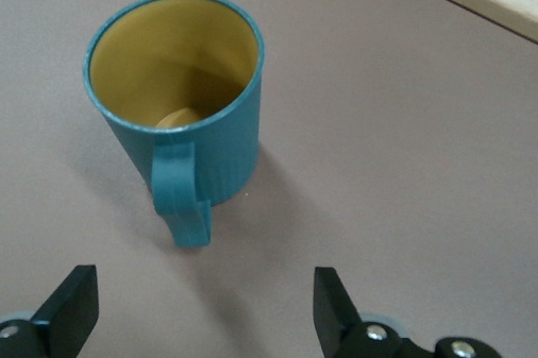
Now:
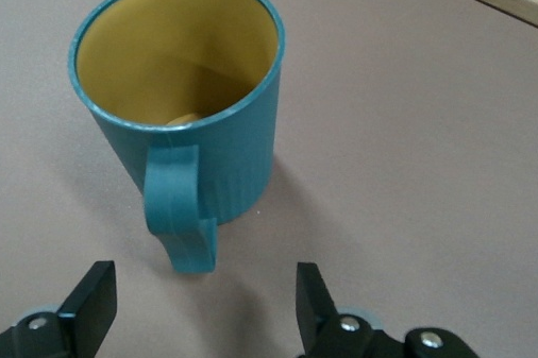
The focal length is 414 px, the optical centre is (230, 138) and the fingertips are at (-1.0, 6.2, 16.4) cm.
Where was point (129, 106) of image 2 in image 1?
[131, 105]
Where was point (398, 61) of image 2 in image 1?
[370, 56]
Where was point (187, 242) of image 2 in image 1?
[187, 221]
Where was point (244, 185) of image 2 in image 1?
[233, 172]
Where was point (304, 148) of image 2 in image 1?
[286, 136]
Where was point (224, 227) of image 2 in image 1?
[217, 208]
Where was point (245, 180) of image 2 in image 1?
[234, 168]
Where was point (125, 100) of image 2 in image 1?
[129, 100]
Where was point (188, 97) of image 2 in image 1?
[183, 92]
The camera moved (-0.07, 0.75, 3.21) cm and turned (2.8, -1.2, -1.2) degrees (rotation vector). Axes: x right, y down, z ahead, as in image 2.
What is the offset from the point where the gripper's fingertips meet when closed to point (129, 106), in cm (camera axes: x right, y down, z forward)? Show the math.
In image 1: (131, 105)
Lens distortion: small
With the camera's turn undone = (131, 105) rotated by (-2.8, 1.2, 1.2) degrees = (141, 123)
Disparity in y = 123 − 106 = 17 px
Pixels from centre = 123 − 138 = -15 px
Depth = (focal length × move down − pixels from centre × move ahead) ÷ disparity = (414 × 0.75 − (-15) × 3.21) ÷ 17 = (310.5 − (-48.15)) ÷ 17 = 358.65 ÷ 17 = 21.1 cm
Right of the camera = (x − centre x) × depth ÷ focal length = (129 − 230) × 21.1 ÷ 414 = -5.1 cm
Down from the camera = (y − centre y) × depth ÷ focal length = (106 − 138) × 21.1 ÷ 414 = -1.6 cm
Offset = (right, down, depth) − fingertips = (-5.1, -1.6, 21.1) − (-1.0, 6.2, 16.4) = (-4.1, -7.8, 4.7) cm
Between the fingers? no
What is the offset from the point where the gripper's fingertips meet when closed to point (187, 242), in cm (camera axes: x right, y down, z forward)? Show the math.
In image 1: (187, 221)
Lens distortion: small
With the camera's turn undone = (187, 221) rotated by (-2.8, 1.2, 1.2) degrees = (193, 241)
Disparity in x = 193 − 187 = 6 px, too small to triangulate
Depth ≈ 15.3 cm
Right of the camera = (x − centre x) × depth ÷ focal length = (187 − 230) × 15.3 ÷ 414 = -1.6 cm
Down from the camera = (y − centre y) × depth ÷ focal length = (242 − 138) × 15.3 ÷ 414 = 3.8 cm
Offset = (right, down, depth) − fingertips = (-1.6, 3.8, 15.3) − (-1.0, 6.2, 16.4) = (-0.6, -2.4, -1.1) cm
Between the fingers? no
